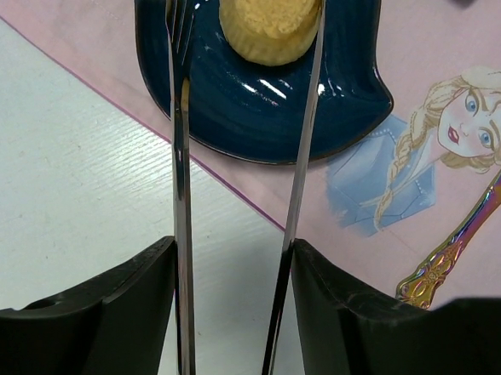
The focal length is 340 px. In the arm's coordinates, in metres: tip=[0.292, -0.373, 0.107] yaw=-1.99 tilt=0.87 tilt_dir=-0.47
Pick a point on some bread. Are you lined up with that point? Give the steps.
Bread: pixel (269, 29)
Spot straight below the gripper: (231, 228)
Gap right in the picture ≈ 0.021 m
Gap up in the picture ≈ 0.117 m
Picture right, in the arm's axes = (cos(yaw), sin(yaw)) = (cos(-1.99), sin(-1.99)) = (-0.407, -0.913)
Picture up, in the arm's axes = (-sin(yaw), cos(yaw)) = (0.913, -0.407)
Move = gap right × picture right + gap up × picture up = 0.021 × (-0.407, -0.913) + 0.117 × (0.913, -0.407) = (0.098, -0.067) m
New position = tip + move = (0.292, -0.373) + (0.098, -0.067) = (0.390, -0.440) m
Length of the move = √(0.098² + (-0.067)²) = 0.119 m
Lined up (within 0.02 m)? 0.119 ≥ 0.02, so no
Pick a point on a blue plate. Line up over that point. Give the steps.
Blue plate: pixel (235, 110)
Spot straight below the gripper: (231, 228)
Gap right in the picture ≈ 0.002 m
Gap up in the picture ≈ 0.074 m
Picture right, in the arm's axes = (cos(yaw), sin(yaw)) = (cos(-1.99), sin(-1.99)) = (-0.407, -0.913)
Picture up, in the arm's axes = (-sin(yaw), cos(yaw)) = (0.913, -0.407)
Move = gap right × picture right + gap up × picture up = 0.002 × (-0.407, -0.913) + 0.074 × (0.913, -0.407) = (0.067, -0.032) m
New position = tip + move = (0.292, -0.373) + (0.067, -0.032) = (0.359, -0.405) m
Length of the move = √(0.067² + (-0.032)²) = 0.074 m
Lined up before the move (within 0.02 m)? 0.074 ≥ 0.02, so no
